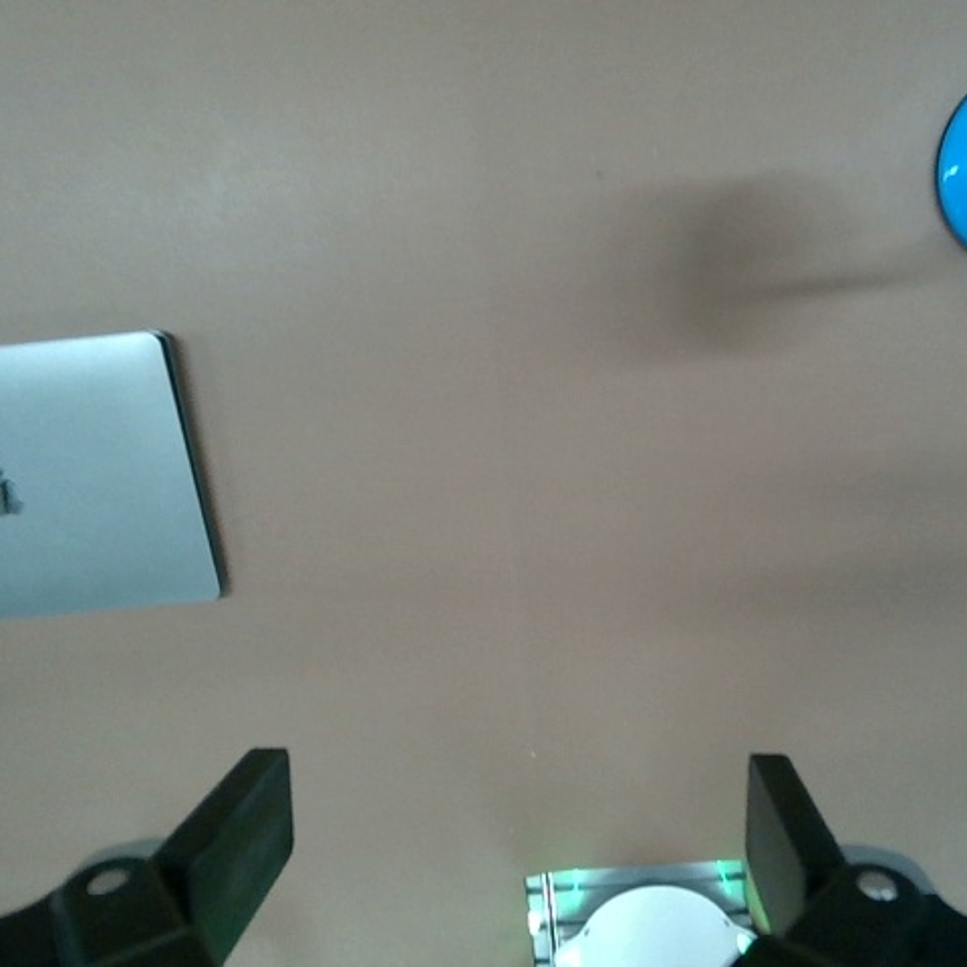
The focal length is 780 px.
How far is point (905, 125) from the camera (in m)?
0.547
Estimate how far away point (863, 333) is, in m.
0.581
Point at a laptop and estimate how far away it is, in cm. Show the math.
Location: (63, 488)
Endpoints: (48, 343), (75, 611)
Size in pixels = √((75 - 48)² + (611 - 343)²) = 269 px
Actual size ≈ 21.2 cm
Depth = focal length · actual size / size in pixels = 780 · 21.2 / 269 = 61.5 cm
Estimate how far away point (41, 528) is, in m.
0.603
